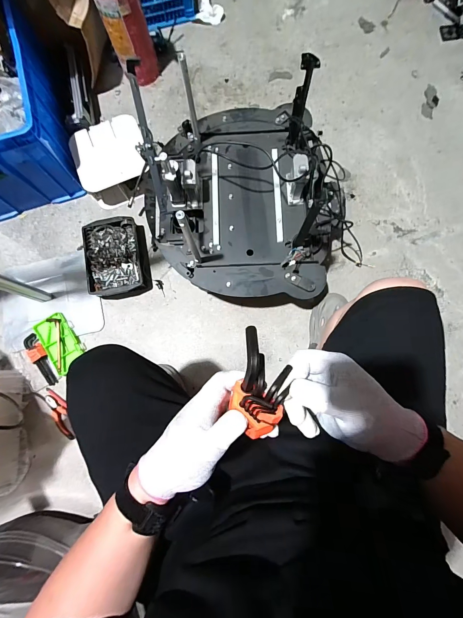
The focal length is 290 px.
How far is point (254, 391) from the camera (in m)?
0.259
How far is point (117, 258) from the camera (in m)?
0.962
